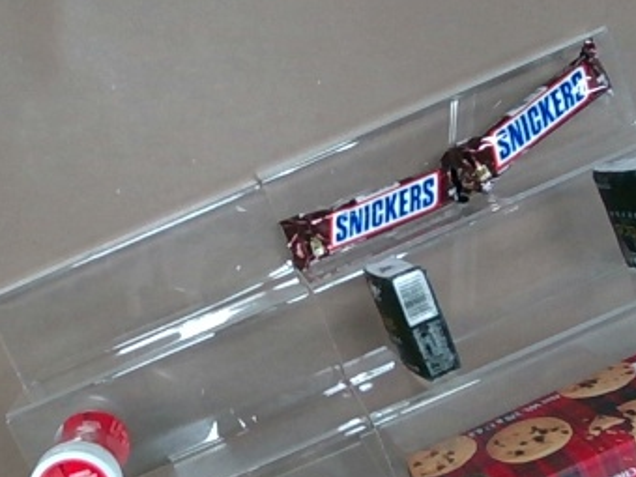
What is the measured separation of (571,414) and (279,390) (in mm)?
243

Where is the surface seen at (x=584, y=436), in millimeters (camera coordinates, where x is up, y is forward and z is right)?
(-103, 393, 136)

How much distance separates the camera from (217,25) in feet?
1.858

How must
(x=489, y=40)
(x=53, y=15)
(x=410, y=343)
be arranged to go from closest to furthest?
(x=410, y=343) → (x=53, y=15) → (x=489, y=40)

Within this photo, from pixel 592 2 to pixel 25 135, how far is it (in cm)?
44.6

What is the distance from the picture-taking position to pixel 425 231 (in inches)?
22.54

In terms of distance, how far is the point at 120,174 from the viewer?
56.1 centimetres

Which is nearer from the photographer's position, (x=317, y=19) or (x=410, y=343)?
(x=410, y=343)

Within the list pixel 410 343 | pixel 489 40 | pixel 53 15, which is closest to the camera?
pixel 410 343

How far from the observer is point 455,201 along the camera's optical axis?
1.765 ft

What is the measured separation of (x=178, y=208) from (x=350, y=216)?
0.141 m

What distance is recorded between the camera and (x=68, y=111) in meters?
0.553

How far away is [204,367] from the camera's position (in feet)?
1.910

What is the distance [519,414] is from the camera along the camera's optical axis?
1.453 ft

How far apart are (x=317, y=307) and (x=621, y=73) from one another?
0.983 ft

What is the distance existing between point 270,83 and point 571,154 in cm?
24.2

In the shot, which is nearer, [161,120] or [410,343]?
[410,343]

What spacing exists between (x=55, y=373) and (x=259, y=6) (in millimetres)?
322

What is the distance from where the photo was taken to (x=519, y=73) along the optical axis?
60.5 centimetres

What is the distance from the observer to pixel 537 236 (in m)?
0.621

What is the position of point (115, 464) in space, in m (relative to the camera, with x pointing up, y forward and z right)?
(-0.121, 0.382, -0.108)

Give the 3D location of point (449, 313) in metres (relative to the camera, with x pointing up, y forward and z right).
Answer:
(-0.062, 0.616, 0.107)
